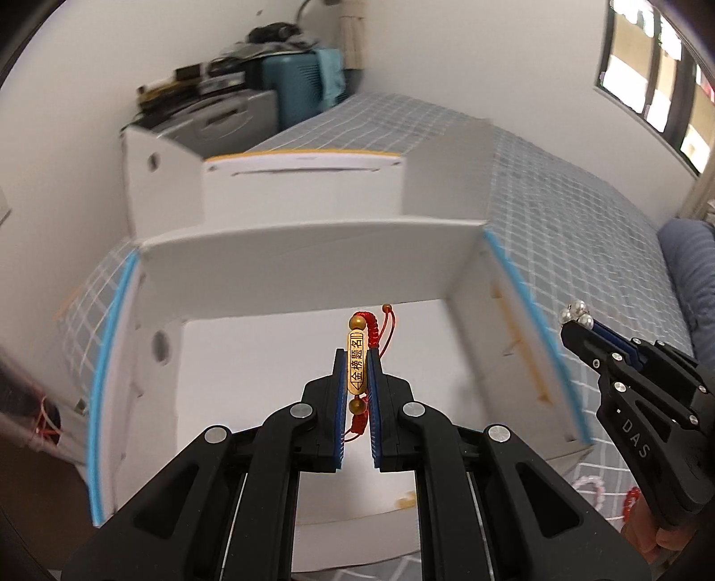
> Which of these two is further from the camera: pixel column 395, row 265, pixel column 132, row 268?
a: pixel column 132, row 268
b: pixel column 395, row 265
b
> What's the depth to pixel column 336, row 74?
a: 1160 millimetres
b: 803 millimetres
b
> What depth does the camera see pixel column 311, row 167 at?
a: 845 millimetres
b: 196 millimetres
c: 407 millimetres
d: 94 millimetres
c
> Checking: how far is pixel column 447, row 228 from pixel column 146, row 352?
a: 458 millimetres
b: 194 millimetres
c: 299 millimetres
c
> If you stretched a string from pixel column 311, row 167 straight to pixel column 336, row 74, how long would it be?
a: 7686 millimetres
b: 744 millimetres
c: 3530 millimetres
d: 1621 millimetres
b
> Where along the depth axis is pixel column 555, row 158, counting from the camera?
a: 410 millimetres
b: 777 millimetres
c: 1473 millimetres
b
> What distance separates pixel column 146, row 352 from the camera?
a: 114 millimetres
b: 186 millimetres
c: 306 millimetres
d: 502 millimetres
b
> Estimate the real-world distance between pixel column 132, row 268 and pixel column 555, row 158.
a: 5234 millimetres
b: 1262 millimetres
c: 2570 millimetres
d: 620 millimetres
b
